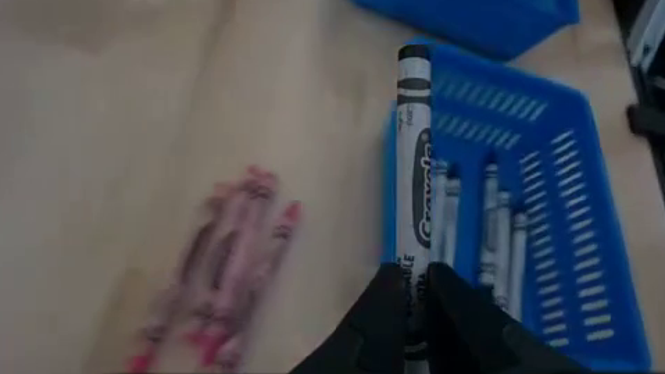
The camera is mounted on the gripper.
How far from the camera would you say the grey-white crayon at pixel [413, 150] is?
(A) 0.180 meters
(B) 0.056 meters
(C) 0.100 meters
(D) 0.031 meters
C
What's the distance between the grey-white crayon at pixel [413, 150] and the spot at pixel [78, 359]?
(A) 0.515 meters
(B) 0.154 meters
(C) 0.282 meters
B
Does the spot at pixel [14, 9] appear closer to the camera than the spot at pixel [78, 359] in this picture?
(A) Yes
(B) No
B
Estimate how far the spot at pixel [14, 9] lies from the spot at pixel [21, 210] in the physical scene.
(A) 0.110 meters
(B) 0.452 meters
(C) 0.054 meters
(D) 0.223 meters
A
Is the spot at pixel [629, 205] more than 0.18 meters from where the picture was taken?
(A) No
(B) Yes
B
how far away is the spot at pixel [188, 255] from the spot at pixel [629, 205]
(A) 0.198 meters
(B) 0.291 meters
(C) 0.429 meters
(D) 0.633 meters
B
